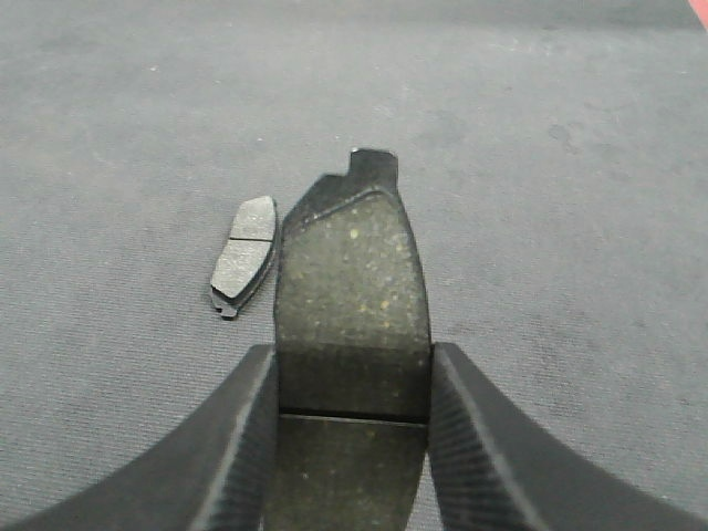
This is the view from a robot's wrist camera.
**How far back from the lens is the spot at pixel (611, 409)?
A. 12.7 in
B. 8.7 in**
A. 12.7 in

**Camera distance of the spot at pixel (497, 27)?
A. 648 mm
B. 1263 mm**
A. 648 mm

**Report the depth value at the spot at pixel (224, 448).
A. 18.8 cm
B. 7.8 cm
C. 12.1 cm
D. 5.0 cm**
B. 7.8 cm

